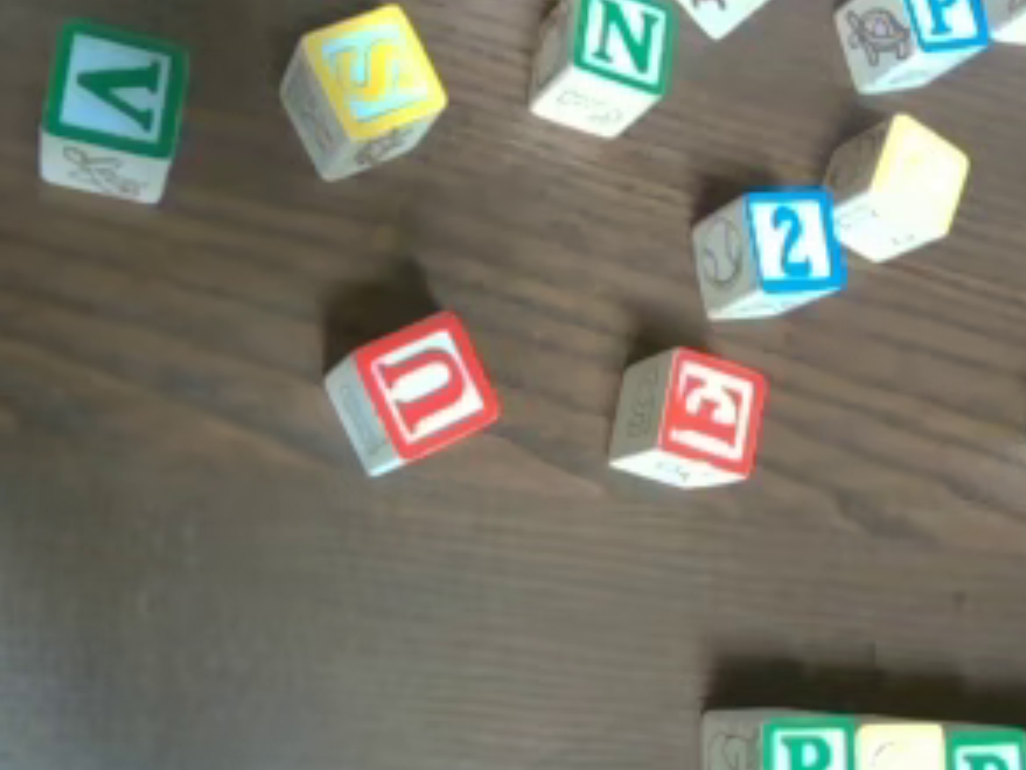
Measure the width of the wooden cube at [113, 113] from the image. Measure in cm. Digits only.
3.1

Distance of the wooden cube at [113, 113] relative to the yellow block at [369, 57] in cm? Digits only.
6.6

